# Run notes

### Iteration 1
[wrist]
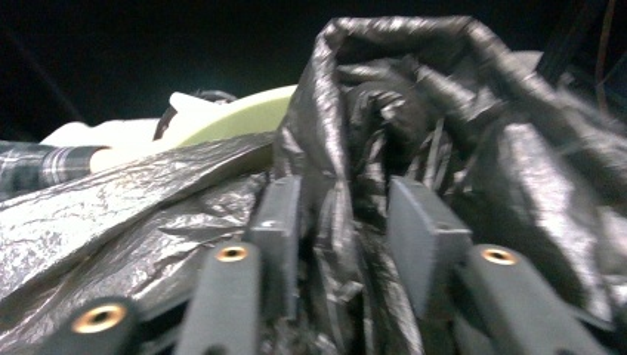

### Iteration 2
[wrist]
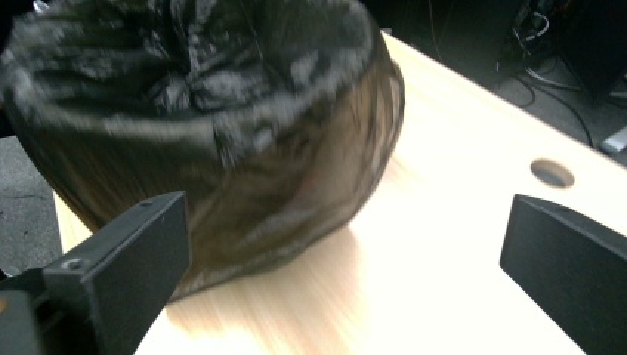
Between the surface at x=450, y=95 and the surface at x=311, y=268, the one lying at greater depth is the surface at x=450, y=95.
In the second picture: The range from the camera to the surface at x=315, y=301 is 0.29 m.
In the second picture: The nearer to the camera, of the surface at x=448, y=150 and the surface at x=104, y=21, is the surface at x=104, y=21.
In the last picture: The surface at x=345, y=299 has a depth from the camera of 0.29 m.
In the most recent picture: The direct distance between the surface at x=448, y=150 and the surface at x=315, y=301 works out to 0.26 m.
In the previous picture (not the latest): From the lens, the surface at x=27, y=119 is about 1.22 m away.
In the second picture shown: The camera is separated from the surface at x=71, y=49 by 0.21 m.
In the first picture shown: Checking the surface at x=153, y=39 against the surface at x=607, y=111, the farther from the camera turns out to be the surface at x=607, y=111.
